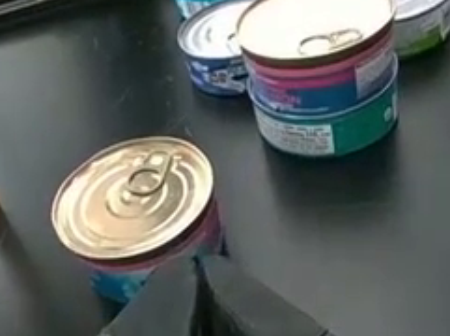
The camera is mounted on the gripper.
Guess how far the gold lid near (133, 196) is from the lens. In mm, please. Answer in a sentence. Along the camera's viewing axis, the gold lid near (133, 196) is 312 mm out.
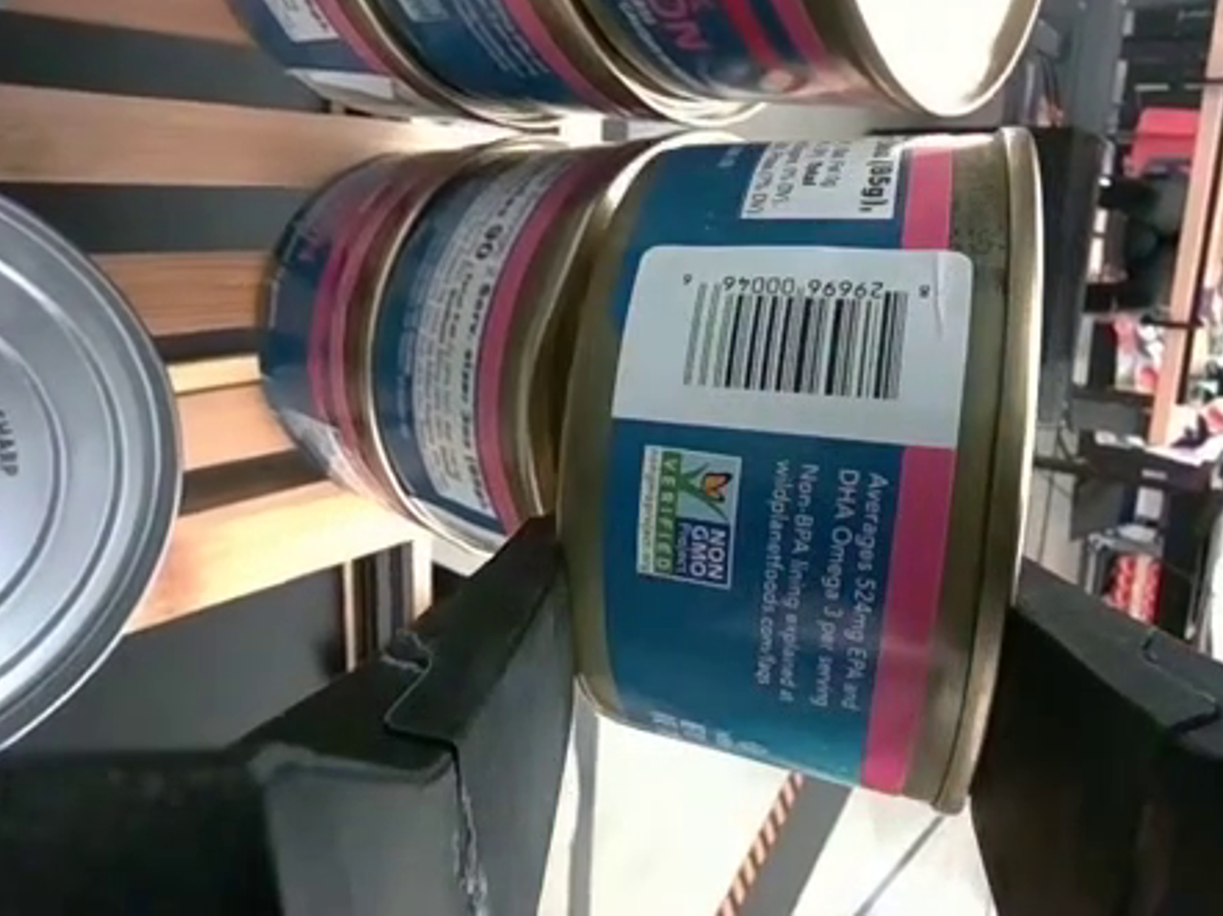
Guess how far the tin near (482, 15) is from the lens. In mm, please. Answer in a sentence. Along the camera's viewing axis, the tin near (482, 15) is 133 mm out.
